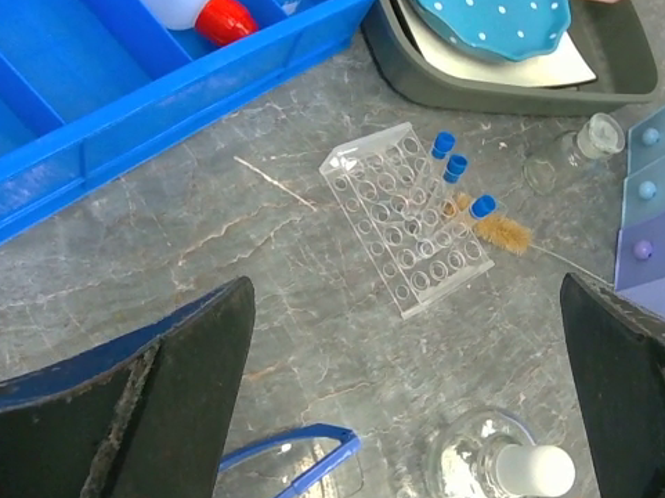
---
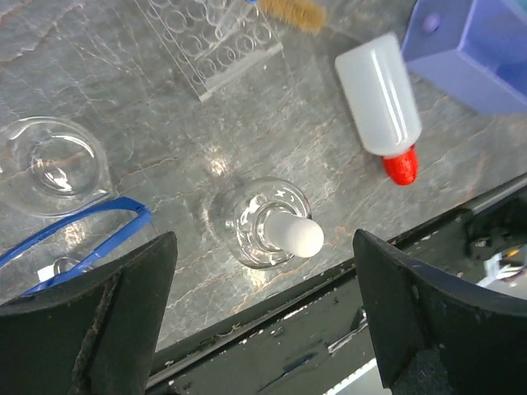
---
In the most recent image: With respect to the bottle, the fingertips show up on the left side of the frame.
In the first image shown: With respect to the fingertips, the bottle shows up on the right side of the frame.
